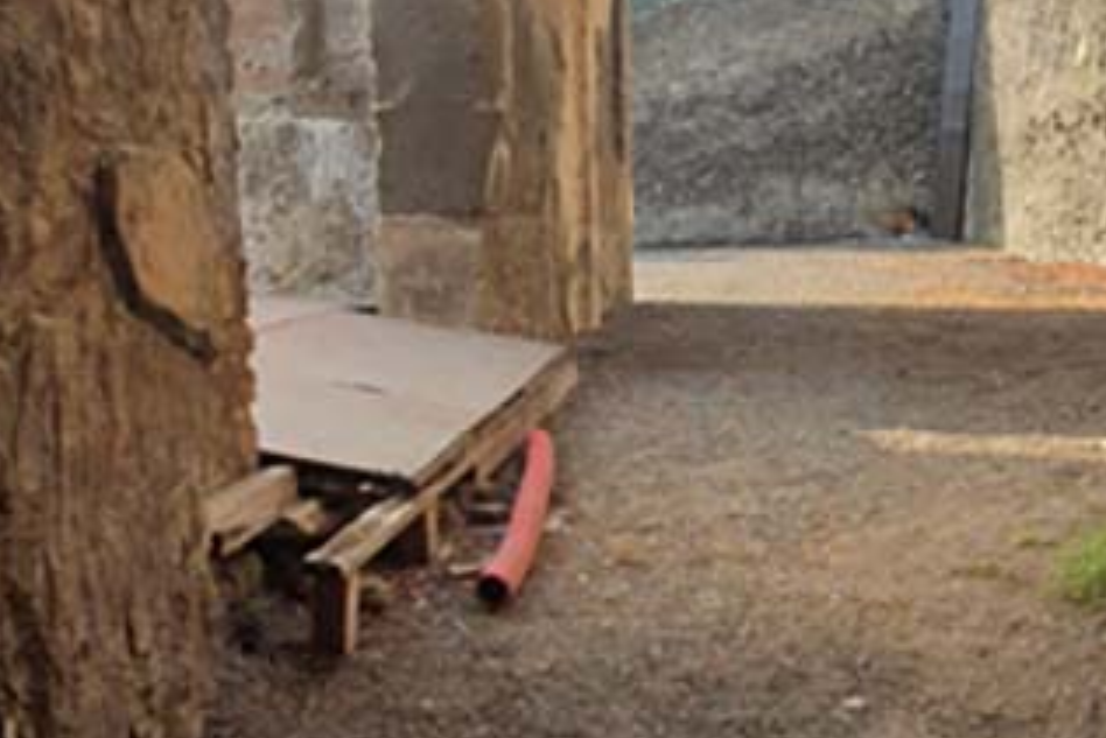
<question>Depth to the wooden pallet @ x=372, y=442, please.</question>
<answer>386.0 cm</answer>
